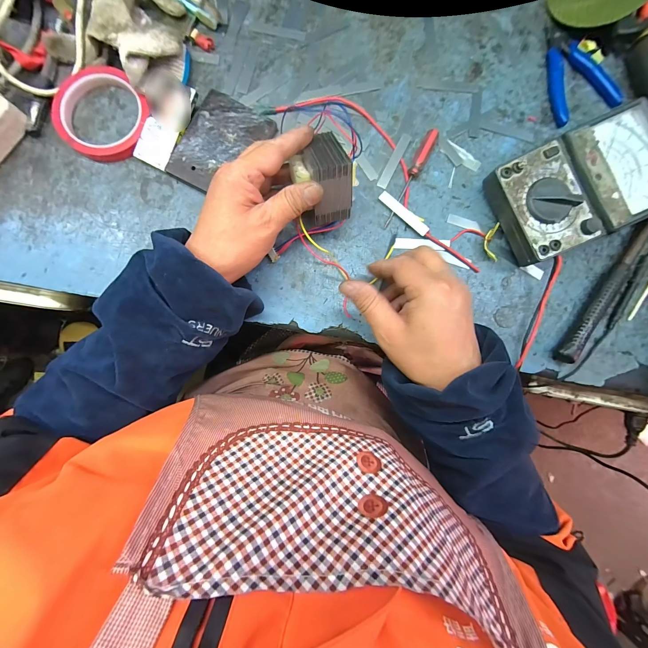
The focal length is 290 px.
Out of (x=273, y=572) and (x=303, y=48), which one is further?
(x=303, y=48)

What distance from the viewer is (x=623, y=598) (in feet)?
3.648

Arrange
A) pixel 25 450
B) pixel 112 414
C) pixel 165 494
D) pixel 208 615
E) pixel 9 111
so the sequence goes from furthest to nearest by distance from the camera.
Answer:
pixel 9 111 → pixel 112 414 → pixel 25 450 → pixel 165 494 → pixel 208 615

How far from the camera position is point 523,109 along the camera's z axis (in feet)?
1.137

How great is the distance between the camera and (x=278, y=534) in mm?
154

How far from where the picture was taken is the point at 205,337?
0.260m

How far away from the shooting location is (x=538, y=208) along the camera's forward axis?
0.295m

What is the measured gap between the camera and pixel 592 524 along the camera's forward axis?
1.231m

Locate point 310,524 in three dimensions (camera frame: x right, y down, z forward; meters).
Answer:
(-0.008, 0.111, 0.163)

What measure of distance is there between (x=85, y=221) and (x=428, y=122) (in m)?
0.400

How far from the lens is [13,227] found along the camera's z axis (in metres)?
0.315

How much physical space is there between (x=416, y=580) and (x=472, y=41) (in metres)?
0.522

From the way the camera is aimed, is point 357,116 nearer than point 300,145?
No

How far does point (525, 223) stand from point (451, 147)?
12.2 cm

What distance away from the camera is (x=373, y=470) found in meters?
0.195

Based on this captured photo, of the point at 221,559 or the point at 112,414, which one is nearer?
the point at 221,559

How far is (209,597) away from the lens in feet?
0.412

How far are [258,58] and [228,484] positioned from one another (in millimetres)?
434

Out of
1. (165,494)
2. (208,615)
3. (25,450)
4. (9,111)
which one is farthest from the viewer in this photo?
(9,111)

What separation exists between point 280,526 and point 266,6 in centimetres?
51.4

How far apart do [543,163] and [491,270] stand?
0.375 ft

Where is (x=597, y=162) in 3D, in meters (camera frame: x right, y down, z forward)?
(0.273, -0.162, 0.294)

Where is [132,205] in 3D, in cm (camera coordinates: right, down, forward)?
(-20.9, -12.9, 32.0)
